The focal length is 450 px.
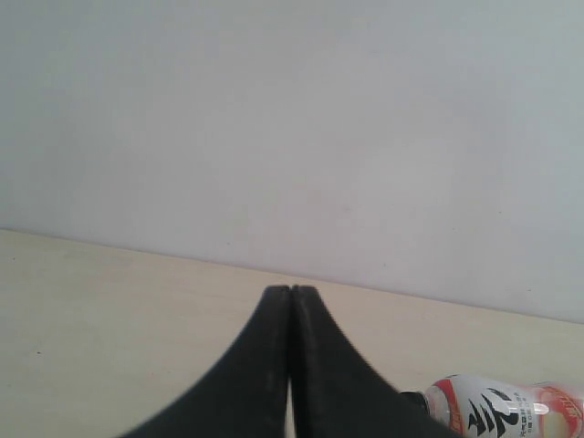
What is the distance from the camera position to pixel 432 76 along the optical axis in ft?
2.018

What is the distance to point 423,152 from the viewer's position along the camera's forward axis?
0.655 meters

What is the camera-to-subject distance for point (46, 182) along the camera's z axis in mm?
672

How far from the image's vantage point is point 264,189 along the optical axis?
0.675 m

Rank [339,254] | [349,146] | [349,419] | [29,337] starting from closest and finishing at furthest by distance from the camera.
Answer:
[349,419] < [29,337] < [349,146] < [339,254]

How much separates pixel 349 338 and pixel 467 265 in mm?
260

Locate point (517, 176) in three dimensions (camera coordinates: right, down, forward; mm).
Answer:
(335, -33, 668)

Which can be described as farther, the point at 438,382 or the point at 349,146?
the point at 349,146

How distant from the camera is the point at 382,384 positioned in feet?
0.241

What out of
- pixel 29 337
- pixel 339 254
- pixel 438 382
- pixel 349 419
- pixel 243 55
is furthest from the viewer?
pixel 339 254

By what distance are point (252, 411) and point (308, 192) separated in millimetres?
616

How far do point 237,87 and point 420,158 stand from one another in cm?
28.2

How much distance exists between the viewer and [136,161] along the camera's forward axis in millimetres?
660

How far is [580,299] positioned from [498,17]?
476 millimetres

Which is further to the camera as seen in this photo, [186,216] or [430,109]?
[186,216]

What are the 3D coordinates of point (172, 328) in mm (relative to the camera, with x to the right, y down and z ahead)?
(-138, 152, 532)

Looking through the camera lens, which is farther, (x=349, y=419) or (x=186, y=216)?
(x=186, y=216)

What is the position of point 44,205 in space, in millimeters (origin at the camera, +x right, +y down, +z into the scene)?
(-372, 11, 686)

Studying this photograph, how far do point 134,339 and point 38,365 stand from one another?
0.308 ft

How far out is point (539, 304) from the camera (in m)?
0.746

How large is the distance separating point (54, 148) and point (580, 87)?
2.435 feet

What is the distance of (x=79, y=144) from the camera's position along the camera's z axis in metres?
0.652

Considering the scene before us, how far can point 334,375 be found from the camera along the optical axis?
0.247ft
